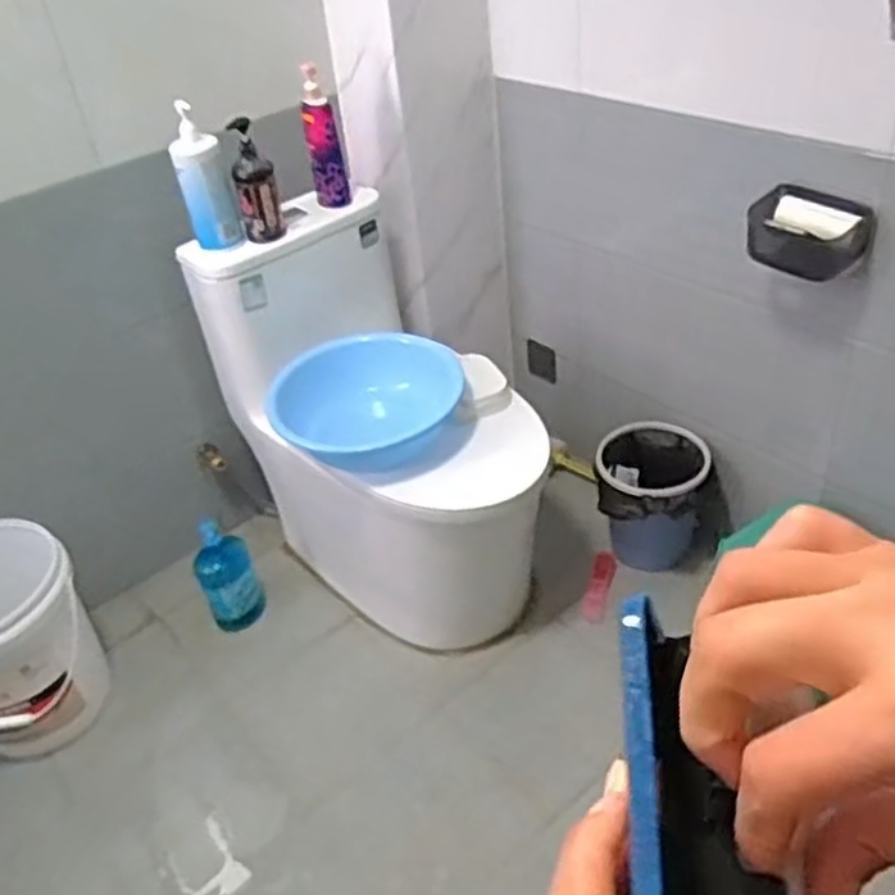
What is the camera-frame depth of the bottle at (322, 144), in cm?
151.6
